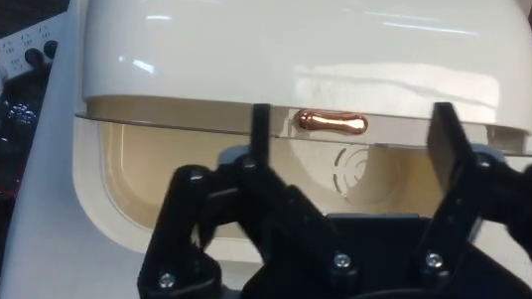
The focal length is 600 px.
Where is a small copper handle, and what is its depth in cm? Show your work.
Position in the image: (311, 120)
Opposite edges: (294, 118), (367, 125)
Span in the image = sqrt((367 - 294)^2 + (125 - 118)^2) = 73 px
Physical span ≈ 4.7 cm
Distance from the camera = focal length * physical span / span in the image = 600 * 4.7 / 73 = 38.6 cm
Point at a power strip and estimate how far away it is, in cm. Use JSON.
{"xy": [13, 47], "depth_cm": 133.0}
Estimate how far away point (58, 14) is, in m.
1.357
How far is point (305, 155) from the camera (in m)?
0.640
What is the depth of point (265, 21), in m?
0.369
